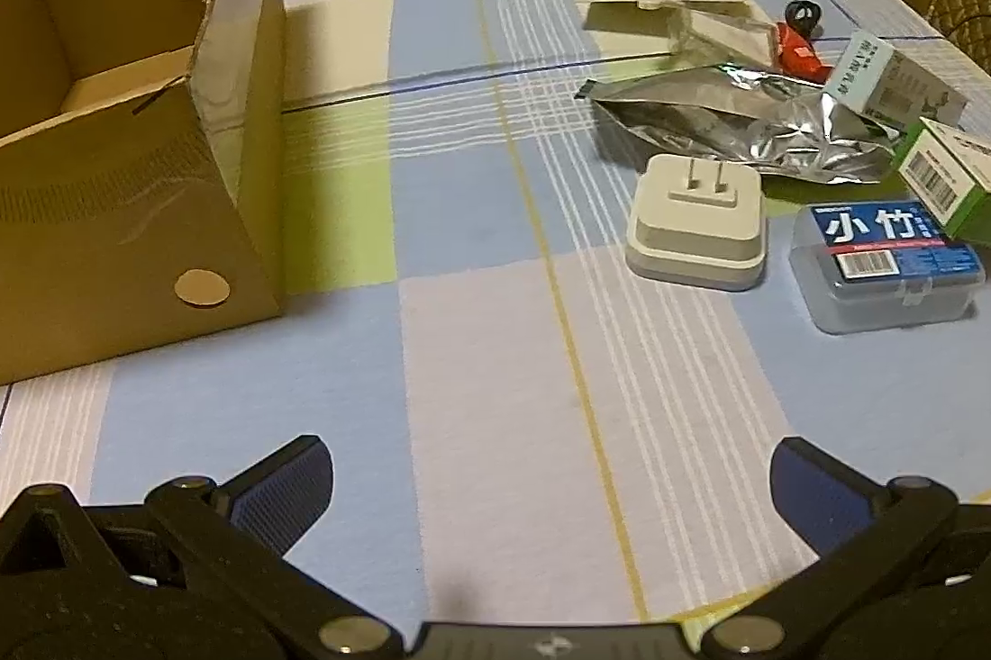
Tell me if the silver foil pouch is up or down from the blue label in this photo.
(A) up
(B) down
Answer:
A
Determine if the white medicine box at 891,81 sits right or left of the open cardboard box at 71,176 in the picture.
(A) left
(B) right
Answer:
B
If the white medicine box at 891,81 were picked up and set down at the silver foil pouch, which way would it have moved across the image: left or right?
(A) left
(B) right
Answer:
A
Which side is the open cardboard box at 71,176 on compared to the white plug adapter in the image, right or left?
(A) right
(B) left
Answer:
B
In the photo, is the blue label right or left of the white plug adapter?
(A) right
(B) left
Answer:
A
